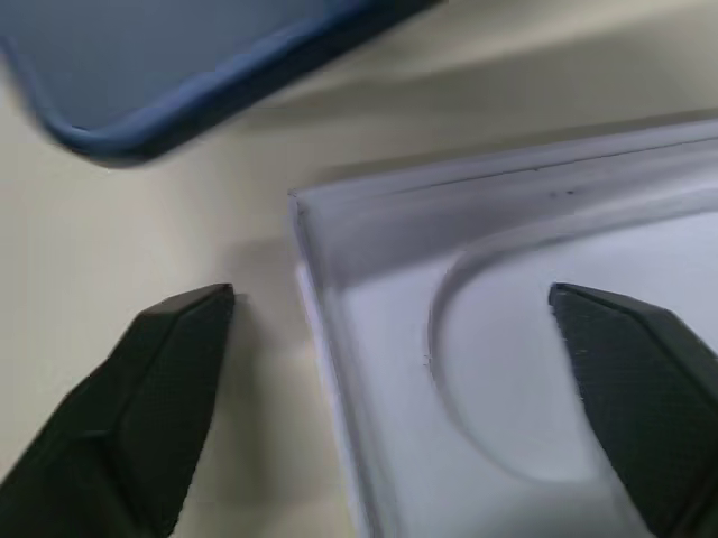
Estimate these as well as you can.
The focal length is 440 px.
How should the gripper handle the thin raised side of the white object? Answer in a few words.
Grip it gently, without bending it.
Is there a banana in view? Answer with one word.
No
Which is the far one, pixel (x=316, y=460) or pixel (x=173, y=132)?
pixel (x=316, y=460)
Need the farther of pixel (x=673, y=168) and the white box at (x=504, y=369) from the camera.
pixel (x=673, y=168)
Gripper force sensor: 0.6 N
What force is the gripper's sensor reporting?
The gripper force sensor reports 0.6 N.
Which is closest to the camera between pixel (x=445, y=382) and pixel (x=119, y=154)?
pixel (x=119, y=154)
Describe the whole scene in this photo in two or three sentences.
Two dark gripper fingers reach in from the lower left and the right, over a pale surface. Between them is the corner of a white, shallow box-like object with raised edges and a curved outline inside. Part of a dark blue object with a rounded corner shows at the top left.
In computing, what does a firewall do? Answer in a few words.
Filters network traffic
